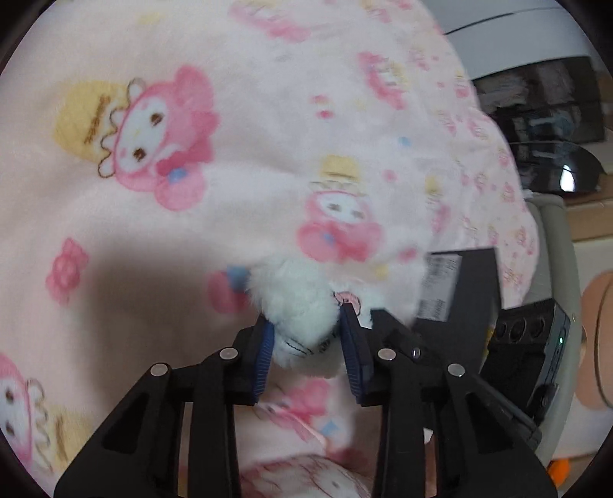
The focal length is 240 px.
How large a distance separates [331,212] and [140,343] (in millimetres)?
157

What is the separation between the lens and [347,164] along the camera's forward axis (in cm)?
19.5

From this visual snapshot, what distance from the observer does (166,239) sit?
0.105m

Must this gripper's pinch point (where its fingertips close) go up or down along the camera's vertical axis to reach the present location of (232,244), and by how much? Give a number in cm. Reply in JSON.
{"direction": "up", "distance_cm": 3.8}

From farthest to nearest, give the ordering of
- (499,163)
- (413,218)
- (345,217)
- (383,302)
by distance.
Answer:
(499,163) → (413,218) → (383,302) → (345,217)

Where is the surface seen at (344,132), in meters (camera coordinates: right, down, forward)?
(0.036, -0.108, 0.195)

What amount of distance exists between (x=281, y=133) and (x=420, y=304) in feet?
0.836

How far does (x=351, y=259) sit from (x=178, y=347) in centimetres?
14.1

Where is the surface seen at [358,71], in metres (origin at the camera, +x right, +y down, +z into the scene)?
(0.060, -0.199, 0.203)

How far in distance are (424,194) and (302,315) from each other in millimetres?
255

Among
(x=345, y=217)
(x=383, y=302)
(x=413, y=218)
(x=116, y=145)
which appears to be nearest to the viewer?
(x=116, y=145)

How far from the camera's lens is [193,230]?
0.115 meters

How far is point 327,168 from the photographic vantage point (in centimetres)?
18.1

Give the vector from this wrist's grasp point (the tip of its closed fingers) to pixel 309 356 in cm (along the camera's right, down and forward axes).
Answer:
(0.3, 1.9, -2.0)

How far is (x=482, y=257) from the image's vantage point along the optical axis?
9.52 inches

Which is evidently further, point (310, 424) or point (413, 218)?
point (413, 218)

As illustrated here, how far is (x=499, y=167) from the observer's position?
0.592 m

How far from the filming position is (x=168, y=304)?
0.104m

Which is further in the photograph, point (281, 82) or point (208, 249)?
point (281, 82)

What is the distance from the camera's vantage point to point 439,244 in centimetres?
32.1

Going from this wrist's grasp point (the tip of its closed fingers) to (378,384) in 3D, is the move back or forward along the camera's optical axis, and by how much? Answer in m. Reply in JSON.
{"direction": "back", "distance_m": 0.064}

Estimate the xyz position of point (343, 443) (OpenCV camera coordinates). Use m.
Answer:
(0.035, 0.177, 0.160)

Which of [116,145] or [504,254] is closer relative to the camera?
[116,145]

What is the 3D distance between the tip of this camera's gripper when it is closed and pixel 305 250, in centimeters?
4.8

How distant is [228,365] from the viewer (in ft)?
0.240

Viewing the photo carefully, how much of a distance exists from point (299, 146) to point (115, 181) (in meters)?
0.126

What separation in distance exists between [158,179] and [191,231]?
0.034m
